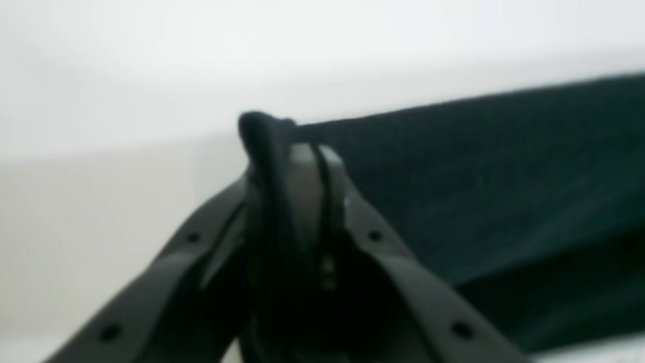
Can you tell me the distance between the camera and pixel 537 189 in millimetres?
191

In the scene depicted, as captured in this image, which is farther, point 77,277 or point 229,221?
point 77,277

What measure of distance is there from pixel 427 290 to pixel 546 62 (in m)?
0.18

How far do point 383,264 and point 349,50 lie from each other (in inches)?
5.74

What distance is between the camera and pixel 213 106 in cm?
19.5

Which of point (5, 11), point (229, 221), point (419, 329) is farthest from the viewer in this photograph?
point (5, 11)

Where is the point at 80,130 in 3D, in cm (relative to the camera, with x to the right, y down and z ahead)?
(-11.6, -2.5, 18.8)

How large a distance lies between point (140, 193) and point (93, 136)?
0.116ft

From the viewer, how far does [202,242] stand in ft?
0.28

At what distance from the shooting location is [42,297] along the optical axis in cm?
18.5

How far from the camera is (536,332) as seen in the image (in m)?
0.19

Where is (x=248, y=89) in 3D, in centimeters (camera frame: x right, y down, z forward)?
(-3.6, -4.4, 19.6)

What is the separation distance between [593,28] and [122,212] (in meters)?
0.25

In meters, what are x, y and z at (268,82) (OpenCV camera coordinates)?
(-0.026, -0.048, 0.197)

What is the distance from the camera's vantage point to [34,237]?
185mm

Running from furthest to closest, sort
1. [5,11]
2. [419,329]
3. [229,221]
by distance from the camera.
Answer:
1. [5,11]
2. [229,221]
3. [419,329]

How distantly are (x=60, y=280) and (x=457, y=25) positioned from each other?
9.03 inches

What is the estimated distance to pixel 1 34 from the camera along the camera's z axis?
7.28 inches

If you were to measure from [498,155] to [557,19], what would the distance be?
8.1 centimetres

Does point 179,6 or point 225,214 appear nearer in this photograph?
point 225,214

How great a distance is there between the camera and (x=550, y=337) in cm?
19.4

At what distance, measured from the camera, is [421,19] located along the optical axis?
8.11 inches

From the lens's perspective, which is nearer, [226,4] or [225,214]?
[225,214]
